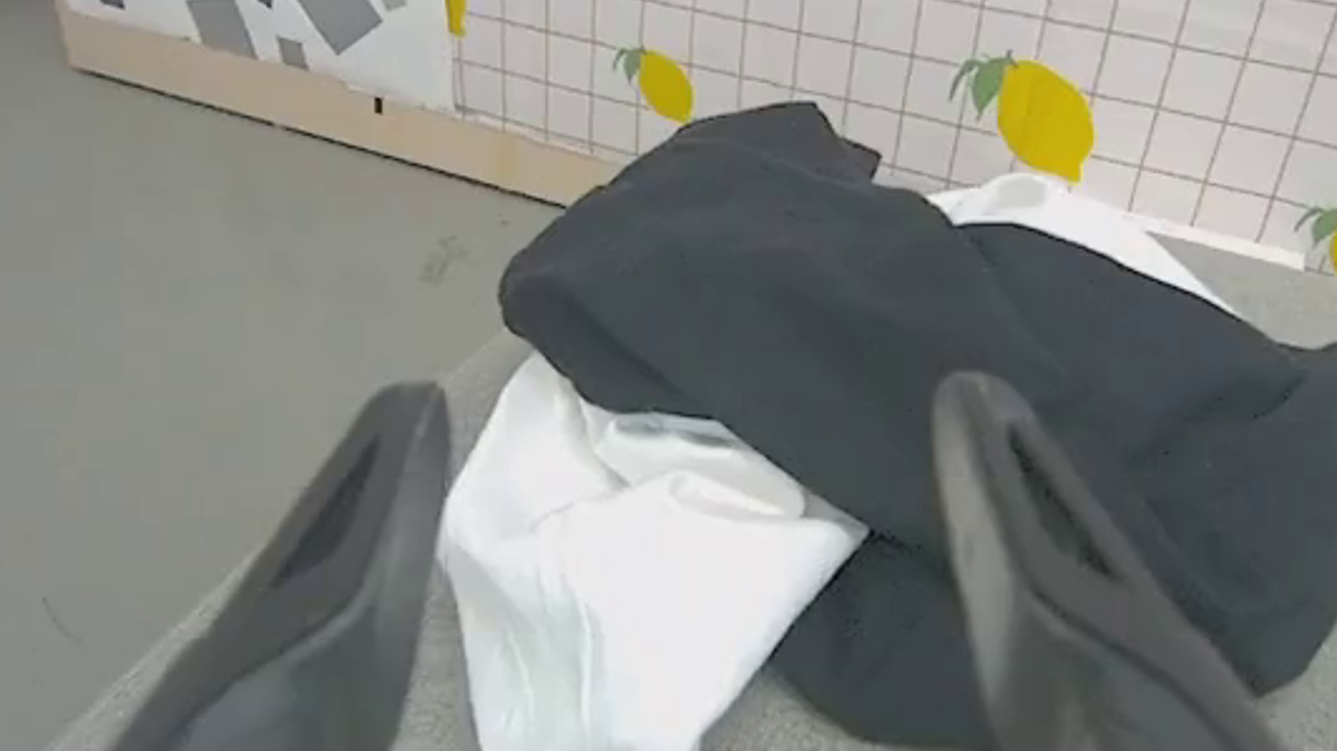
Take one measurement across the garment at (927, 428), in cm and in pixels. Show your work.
Real size ≈ 12.2 cm
Edge pixels: (807, 697), (1018, 228)
Size in pixels = √((1018 − 807)² + (697 − 228)²) = 514 px
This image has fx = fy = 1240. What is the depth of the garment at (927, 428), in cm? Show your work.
Depth = focal length × real size / size in pixels = 1240 × 12.2 / 514 = 29.4 cm
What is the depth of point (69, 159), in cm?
137.1
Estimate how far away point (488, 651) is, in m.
0.285
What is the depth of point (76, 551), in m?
0.873
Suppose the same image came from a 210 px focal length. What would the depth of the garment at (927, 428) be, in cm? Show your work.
Depth = focal length × real size / size in pixels = 210 × 12.2 / 514 = 5.0 cm
